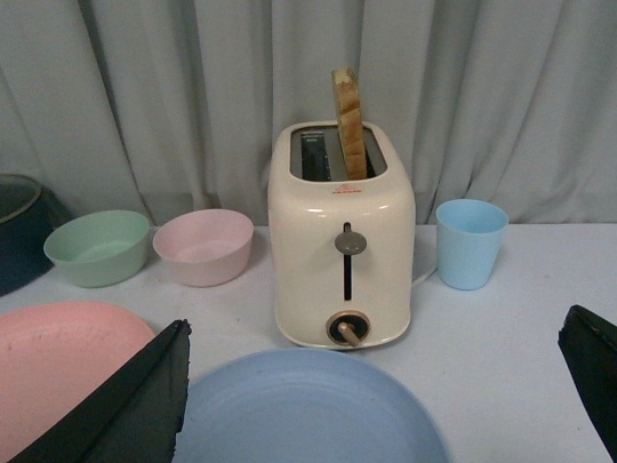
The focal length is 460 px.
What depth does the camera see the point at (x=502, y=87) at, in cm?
49.8 cm

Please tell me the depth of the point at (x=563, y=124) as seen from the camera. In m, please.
0.531 m

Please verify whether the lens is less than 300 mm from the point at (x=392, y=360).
no

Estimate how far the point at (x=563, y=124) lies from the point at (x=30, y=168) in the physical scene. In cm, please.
68.1 cm

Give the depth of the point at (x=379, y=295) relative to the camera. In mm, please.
398 mm

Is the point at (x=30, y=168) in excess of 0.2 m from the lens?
yes

